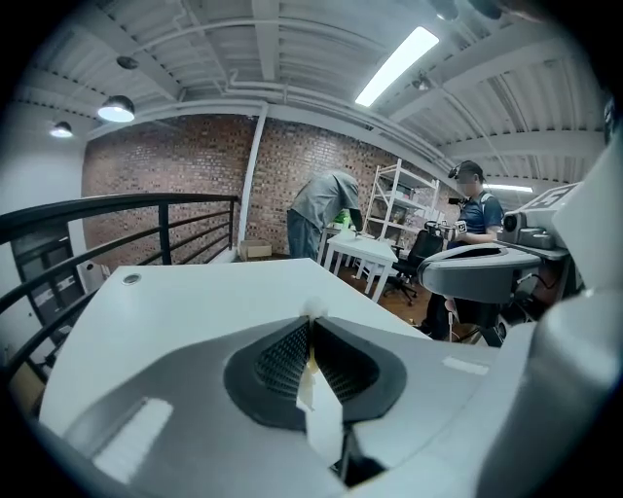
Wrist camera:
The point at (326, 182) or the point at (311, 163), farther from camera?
the point at (311, 163)
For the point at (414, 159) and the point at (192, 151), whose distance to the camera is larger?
the point at (414, 159)
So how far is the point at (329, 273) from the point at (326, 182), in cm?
approximately 78 cm
